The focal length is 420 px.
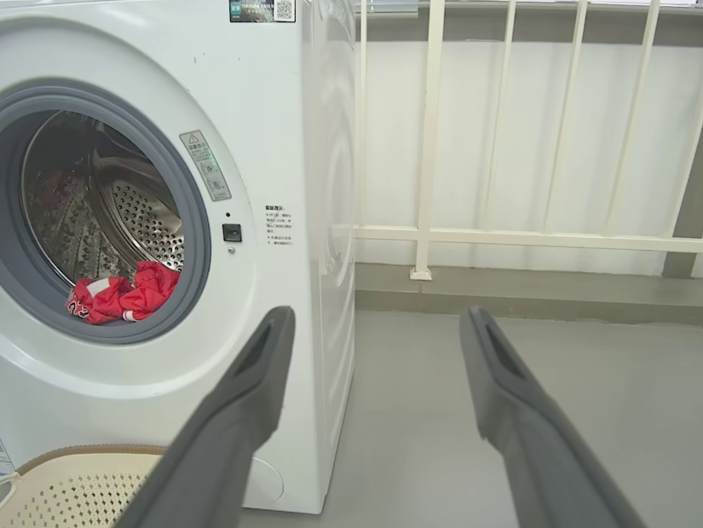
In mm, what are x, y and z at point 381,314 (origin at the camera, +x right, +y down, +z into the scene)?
(94, 164, 1354)

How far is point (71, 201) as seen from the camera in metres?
0.838

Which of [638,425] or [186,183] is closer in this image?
[186,183]

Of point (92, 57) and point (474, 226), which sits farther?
point (474, 226)

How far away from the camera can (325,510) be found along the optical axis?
2.181 feet

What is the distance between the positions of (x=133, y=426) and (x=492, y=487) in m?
0.596

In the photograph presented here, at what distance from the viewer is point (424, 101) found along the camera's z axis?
141.3 cm

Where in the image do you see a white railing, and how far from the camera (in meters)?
(600, 240), 1.352 meters

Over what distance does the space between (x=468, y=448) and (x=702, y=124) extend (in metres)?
1.218

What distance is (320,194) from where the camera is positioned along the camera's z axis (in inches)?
21.01

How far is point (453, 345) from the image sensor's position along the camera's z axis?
115.8 centimetres

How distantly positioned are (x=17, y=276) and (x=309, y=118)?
47.0cm

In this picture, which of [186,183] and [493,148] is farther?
[493,148]

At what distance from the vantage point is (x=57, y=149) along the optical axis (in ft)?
2.573

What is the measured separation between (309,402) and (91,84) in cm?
45.9

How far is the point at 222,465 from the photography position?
67 mm

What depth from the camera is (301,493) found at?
61.8 cm

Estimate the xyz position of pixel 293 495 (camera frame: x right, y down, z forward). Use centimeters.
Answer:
(-9.0, 35.3, 62.0)
